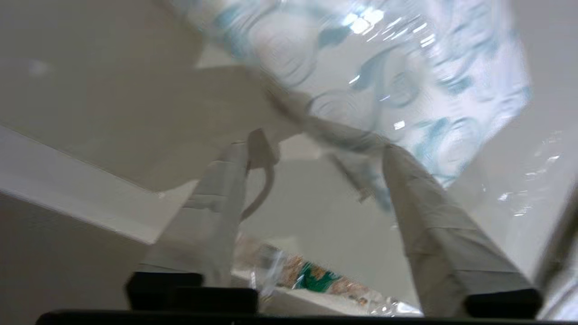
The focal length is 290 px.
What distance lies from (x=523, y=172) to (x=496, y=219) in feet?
0.170

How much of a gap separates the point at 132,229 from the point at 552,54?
0.464m

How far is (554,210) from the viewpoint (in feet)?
1.047

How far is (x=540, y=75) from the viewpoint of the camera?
0.728ft

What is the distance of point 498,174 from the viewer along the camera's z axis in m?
0.258

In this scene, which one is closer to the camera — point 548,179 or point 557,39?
point 557,39

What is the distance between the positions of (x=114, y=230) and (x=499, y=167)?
0.434 m

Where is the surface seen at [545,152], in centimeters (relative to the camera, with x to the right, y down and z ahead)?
(23.1, -1.3, 26.8)

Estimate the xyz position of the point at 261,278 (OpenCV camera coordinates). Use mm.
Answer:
(-44, 162, 424)

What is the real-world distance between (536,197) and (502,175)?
7.2 centimetres

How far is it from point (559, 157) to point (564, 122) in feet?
0.132

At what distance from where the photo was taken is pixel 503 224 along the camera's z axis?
0.298m

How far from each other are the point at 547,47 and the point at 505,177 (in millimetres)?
109

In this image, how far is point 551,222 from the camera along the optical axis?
0.328 meters

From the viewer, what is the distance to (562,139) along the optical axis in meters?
0.268

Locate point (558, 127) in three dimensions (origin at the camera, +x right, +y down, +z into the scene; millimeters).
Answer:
(233, -35, 258)

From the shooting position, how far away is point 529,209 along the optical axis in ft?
0.991

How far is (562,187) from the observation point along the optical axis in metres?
0.304

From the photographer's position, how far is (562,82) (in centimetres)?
23.3
